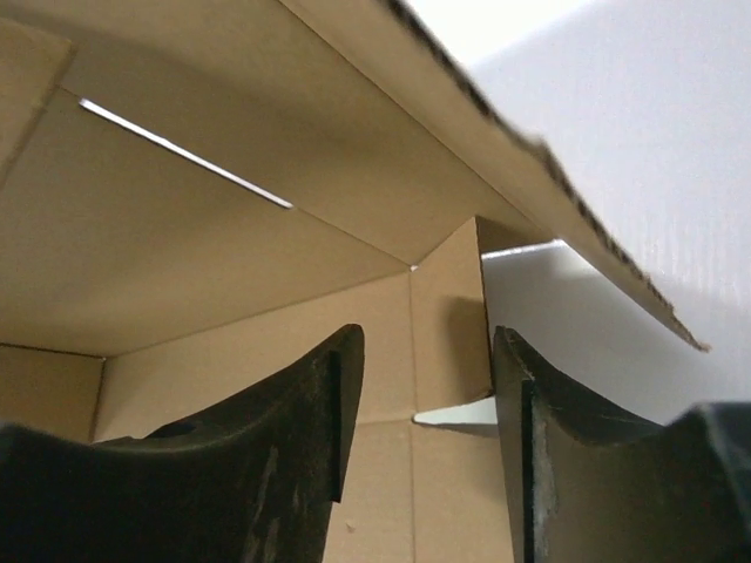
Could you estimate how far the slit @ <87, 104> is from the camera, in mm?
104 mm
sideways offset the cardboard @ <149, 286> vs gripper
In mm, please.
left: 113 mm
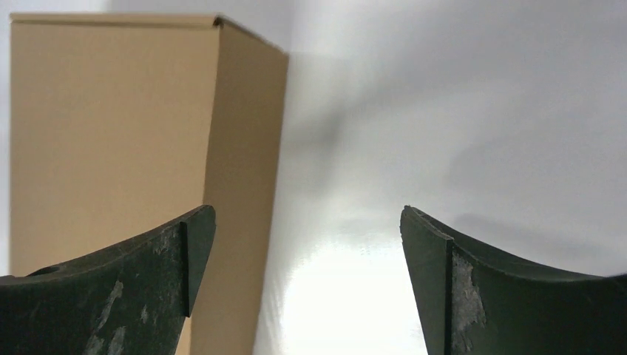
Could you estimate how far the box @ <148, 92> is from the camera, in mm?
167 mm
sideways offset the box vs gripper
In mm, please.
left: 84 mm
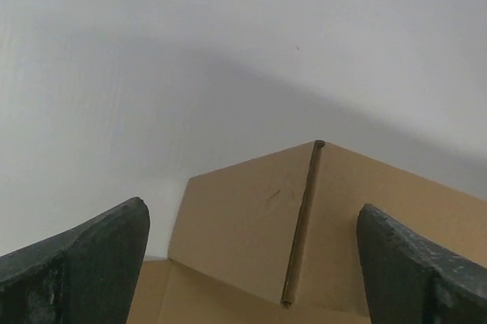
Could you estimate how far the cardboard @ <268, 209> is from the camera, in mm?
172 mm
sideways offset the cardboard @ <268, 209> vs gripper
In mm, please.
right: 6 mm
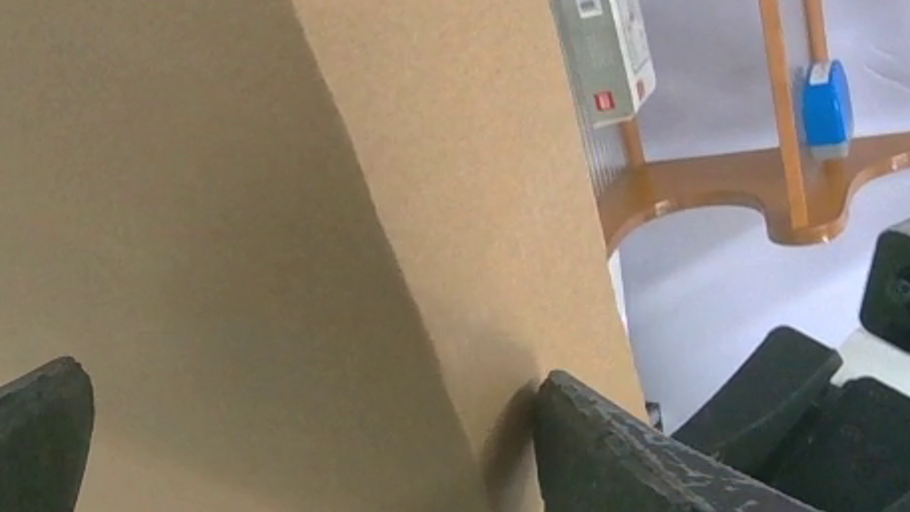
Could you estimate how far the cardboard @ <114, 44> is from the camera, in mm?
117 mm
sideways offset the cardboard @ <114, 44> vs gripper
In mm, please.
left: 25 mm
